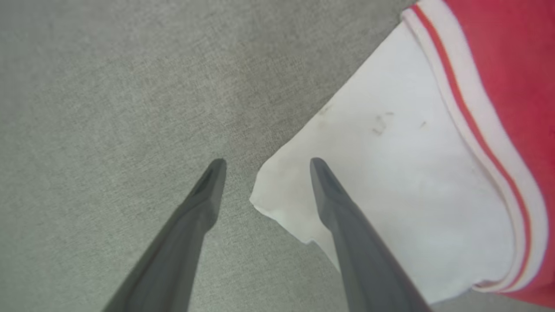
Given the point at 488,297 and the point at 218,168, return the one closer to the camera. Looking at the point at 488,297 and the point at 218,168, what sits nearer the lens is the point at 218,168.
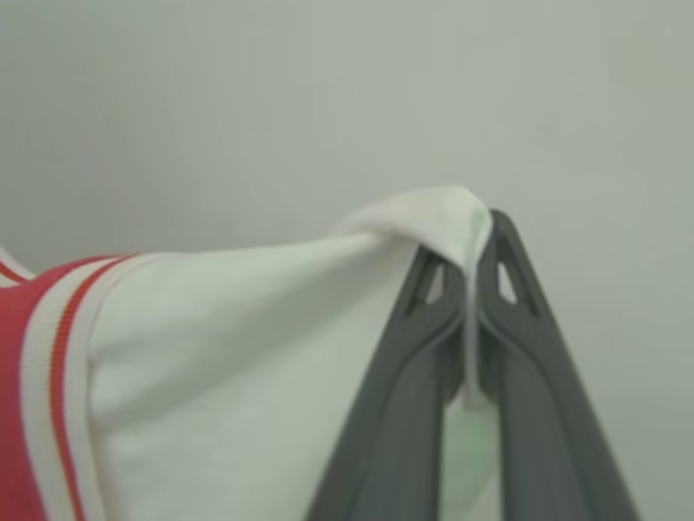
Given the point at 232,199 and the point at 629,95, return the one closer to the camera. Looking at the point at 232,199 and the point at 629,95, what sits nearer the lens is the point at 629,95.
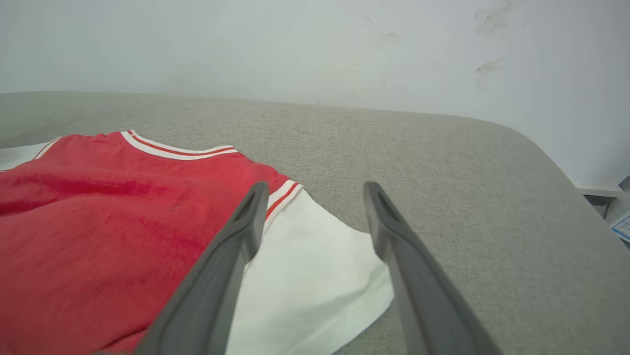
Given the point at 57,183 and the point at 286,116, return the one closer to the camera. Looking at the point at 57,183 and the point at 286,116, what sits nearer the lens is the point at 57,183.
